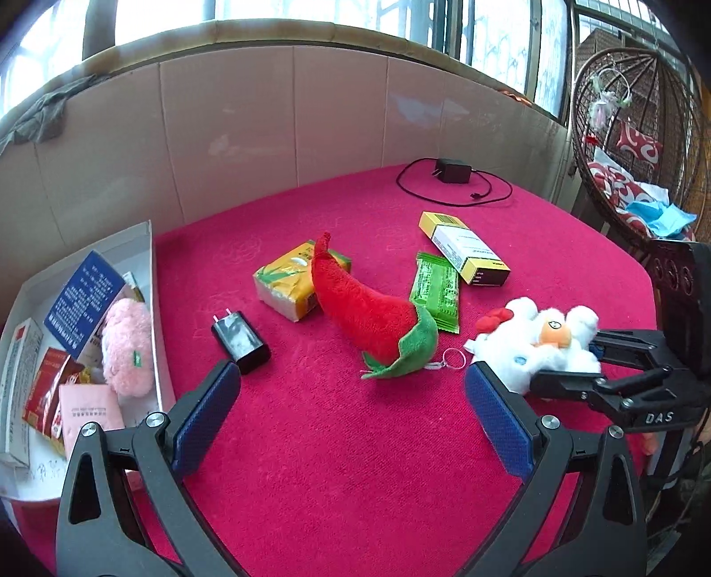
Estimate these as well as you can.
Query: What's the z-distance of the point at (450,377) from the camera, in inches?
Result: 7.4 in
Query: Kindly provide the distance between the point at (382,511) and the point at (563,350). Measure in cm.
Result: 15.0 cm
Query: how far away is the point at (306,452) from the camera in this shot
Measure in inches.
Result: 5.8 in
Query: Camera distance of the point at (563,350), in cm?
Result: 13.7 cm
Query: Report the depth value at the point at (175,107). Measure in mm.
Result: 240 mm
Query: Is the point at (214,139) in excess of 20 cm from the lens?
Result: yes
